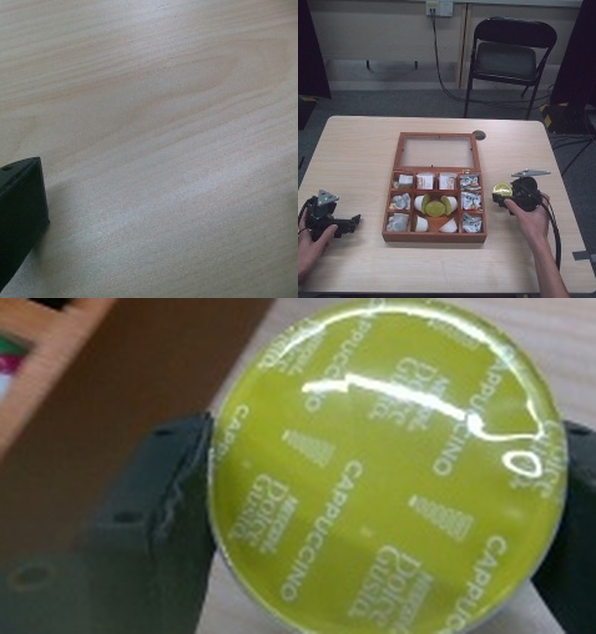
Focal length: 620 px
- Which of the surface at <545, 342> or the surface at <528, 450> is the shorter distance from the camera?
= surface at <528, 450>
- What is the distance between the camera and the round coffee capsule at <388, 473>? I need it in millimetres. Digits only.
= 79
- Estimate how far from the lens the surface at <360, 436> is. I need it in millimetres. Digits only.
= 80
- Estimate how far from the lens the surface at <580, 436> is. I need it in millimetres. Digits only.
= 88
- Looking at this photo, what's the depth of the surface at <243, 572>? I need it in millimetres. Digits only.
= 82
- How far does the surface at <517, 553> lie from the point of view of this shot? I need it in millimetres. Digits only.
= 77
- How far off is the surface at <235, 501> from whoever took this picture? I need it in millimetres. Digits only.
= 83
